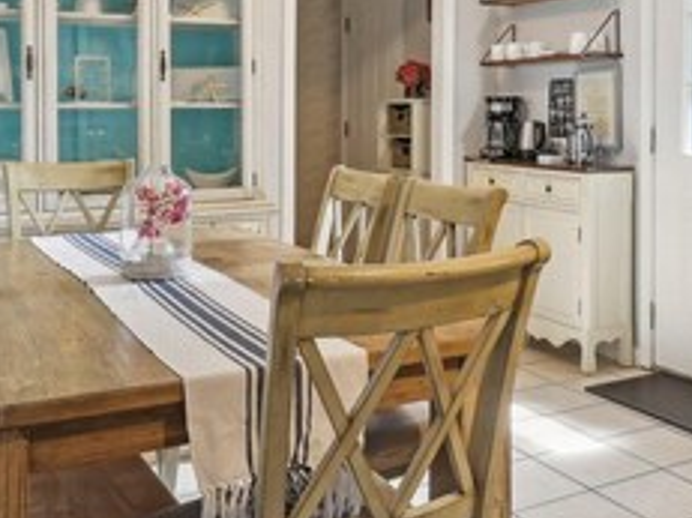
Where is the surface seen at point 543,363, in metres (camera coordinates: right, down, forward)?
(0.95, 0.48, 4.36)

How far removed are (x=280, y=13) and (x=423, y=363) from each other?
10.5 ft

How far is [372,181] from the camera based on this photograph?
252cm

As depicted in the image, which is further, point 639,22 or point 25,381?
point 639,22

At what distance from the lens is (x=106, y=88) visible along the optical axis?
3894 mm

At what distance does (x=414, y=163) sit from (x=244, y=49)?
166 centimetres

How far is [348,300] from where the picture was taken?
46.0 inches

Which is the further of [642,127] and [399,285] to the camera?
[642,127]

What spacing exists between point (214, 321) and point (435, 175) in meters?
3.30

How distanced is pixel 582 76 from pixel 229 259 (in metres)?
2.59

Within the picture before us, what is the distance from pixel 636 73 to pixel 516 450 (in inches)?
73.5

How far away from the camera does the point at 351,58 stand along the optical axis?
6512 millimetres

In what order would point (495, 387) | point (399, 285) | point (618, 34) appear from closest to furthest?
point (399, 285), point (495, 387), point (618, 34)

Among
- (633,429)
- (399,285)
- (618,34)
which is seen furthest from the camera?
(618,34)

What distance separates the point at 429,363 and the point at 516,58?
3539 mm

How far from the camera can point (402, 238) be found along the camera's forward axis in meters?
2.39

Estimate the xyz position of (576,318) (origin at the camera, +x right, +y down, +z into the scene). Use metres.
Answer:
(1.07, 0.26, 4.18)

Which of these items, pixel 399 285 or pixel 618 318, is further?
pixel 618 318

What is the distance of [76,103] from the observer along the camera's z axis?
12.6 feet

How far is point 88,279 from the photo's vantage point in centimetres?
225

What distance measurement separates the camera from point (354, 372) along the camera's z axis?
4.93 ft

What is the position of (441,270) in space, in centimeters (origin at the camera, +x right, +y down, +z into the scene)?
(13, 1, 121)

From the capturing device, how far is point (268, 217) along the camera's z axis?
410 centimetres
